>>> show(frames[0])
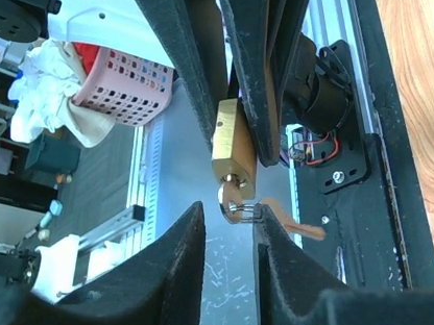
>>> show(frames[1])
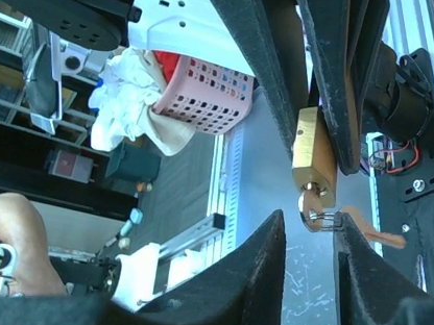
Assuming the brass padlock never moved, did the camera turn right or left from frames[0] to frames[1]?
left
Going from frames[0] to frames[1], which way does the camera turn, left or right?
left
